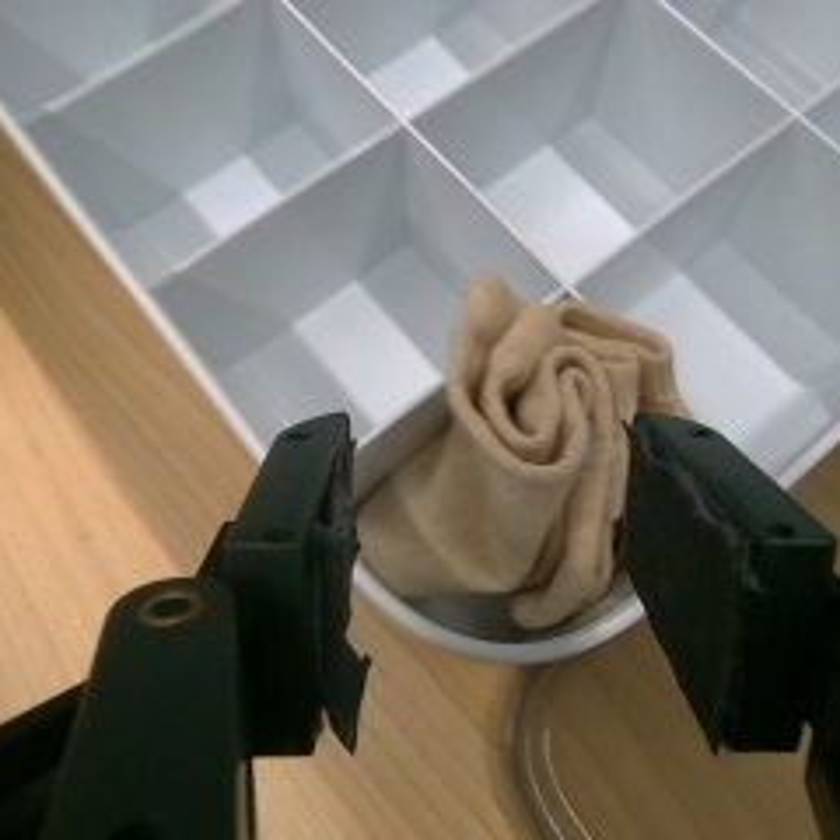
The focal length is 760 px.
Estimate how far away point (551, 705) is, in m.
0.201
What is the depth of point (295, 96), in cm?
24.3
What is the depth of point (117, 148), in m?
0.219
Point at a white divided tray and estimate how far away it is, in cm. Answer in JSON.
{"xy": [785, 173], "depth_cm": 20.7}
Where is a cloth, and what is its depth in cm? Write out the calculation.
Pixel: (491, 516)
Endpoints: (465, 588), (589, 306)
Size in pixels = √((589 - 465)² + (588 - 306)²) = 308 px
True size ≈ 6.7 cm
Distance = focal length × true size / size in pixels = 760 × 6.7 / 308 = 16.5 cm
